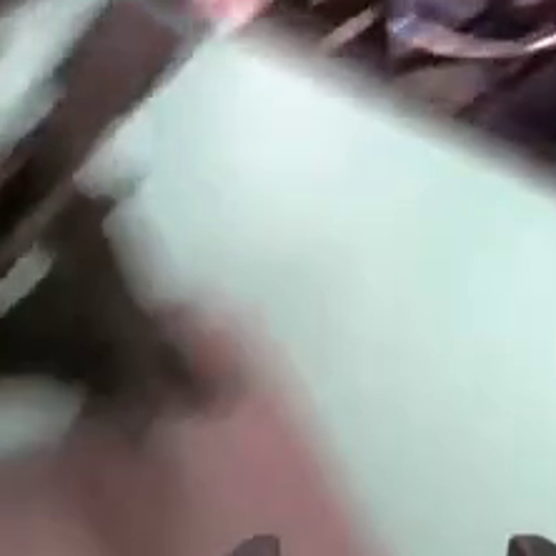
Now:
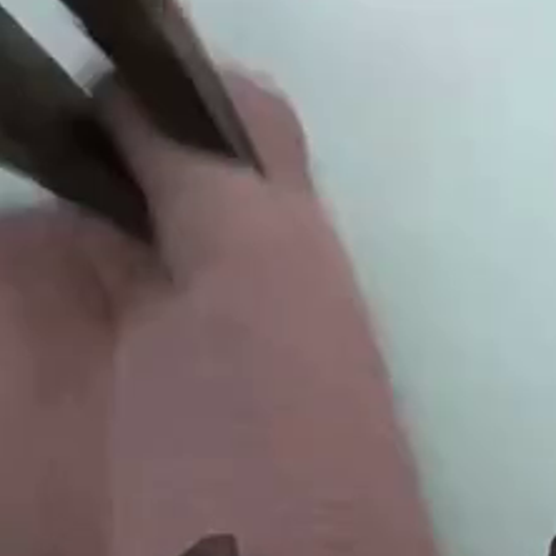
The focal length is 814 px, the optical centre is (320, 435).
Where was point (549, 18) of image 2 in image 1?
[432, 273]
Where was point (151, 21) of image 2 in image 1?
moved
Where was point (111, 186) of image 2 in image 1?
moved
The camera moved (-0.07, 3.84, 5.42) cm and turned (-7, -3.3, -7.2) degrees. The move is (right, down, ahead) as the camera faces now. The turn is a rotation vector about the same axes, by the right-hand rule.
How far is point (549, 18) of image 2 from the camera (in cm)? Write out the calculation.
Same point in image 1: (432, 273)
Lens distortion: small
Without the rotation = (432, 273) rotated by (7, 3.3, 7.2) degrees = (511, 184)
Disparity in y = 184 - 18 = 166 px
Pixels from centre = 184 - 435 = -251 px
Depth = (focal length * move down - pixels from centre * move ahead) / disparity = (814 * 3.84 - (-251) * 5.42) / 166 = (3125.76 - (-1360.42)) / 166 = 4486.18 / 166 = 27.0 cm
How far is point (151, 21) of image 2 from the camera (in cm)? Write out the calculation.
Same point in image 1: it moved, so can't triangulate
Depth by eye ≈ 17.0 cm
